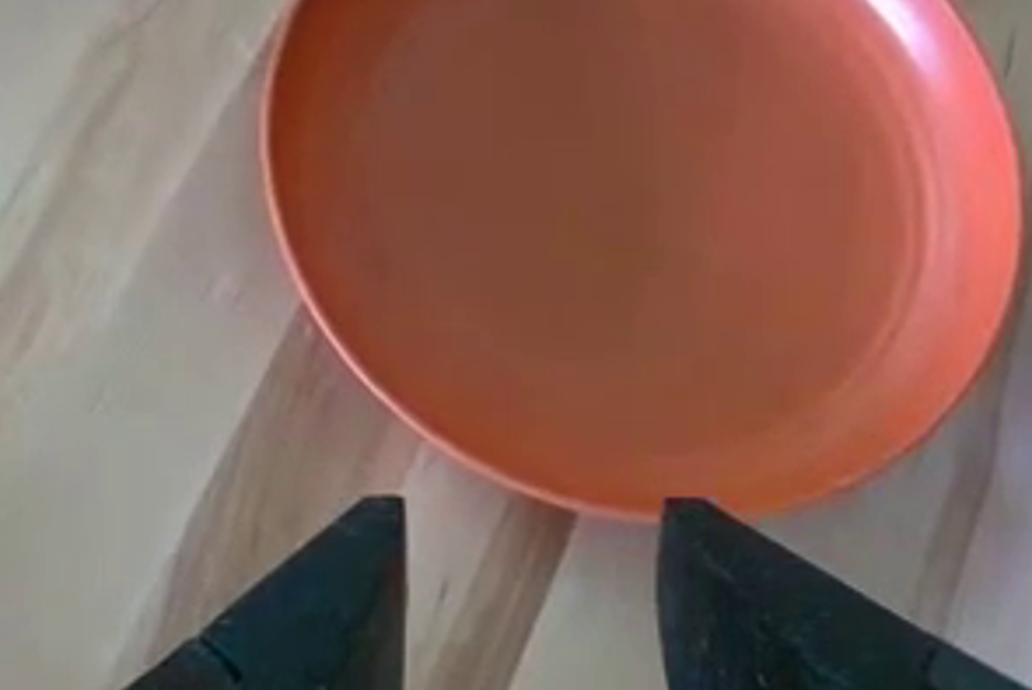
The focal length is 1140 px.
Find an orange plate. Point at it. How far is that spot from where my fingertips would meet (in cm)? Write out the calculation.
Where the fingertips would meet: at (549, 550), depth ~ 11.0 cm
Orange plate: at (641, 169), depth ~ 31.6 cm
Forward = object depth - fingertip depth = 31.6 - 11.0 = 20.6 cm
Right of the fingertips ~ 4.5 cm
Down from the fingertips ~ -7.0 cm
Straight-line distance = sqrt(forward**2 + right**2 + down**2) = sqrt(20.6**2 + 4.5**2 + (-7.0)**2) = 22.2 cm
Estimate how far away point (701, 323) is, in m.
0.303
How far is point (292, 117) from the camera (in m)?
0.289
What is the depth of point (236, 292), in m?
0.300
